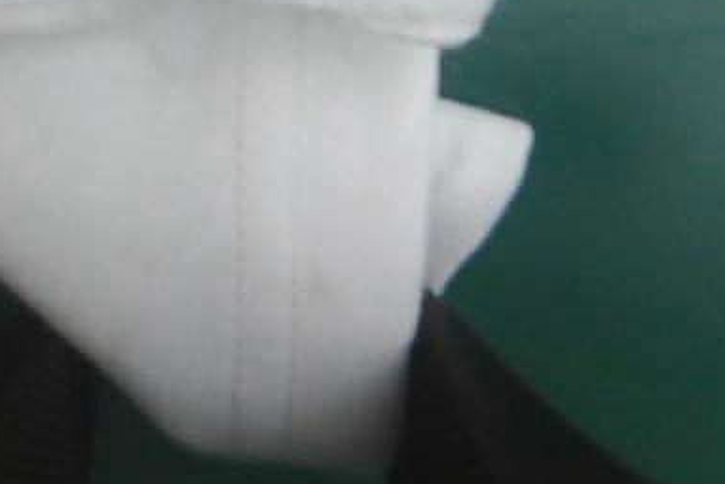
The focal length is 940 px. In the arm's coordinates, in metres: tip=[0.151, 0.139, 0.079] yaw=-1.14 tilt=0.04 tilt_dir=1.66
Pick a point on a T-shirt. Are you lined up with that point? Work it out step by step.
T-shirt: pixel (232, 234)
Going straight down, the gripper lands at: (239, 358)
Error right in the image: about 0.000 m
Error up in the image: about 0.026 m
Image right, in the arm's axes = (cos(yaw), sin(yaw)) = (cos(-1.14), sin(-1.14)) = (0.418, -0.909)
Image up, in the arm's axes = (-sin(yaw), cos(yaw)) = (0.909, 0.418)
Move = error right * image right + error up * image up = 0.000 * (0.418, -0.909) + 0.026 * (0.909, 0.418) = (0.024, 0.011) m
Goal = tip + move = (0.151, 0.139) + (0.024, 0.011) = (0.175, 0.150) m
Length of the move = sqrt(0.024^2 + 0.011^2) = 0.026 m
Lined up (within 0.02 m)? 0.026 >= 0.02, so no
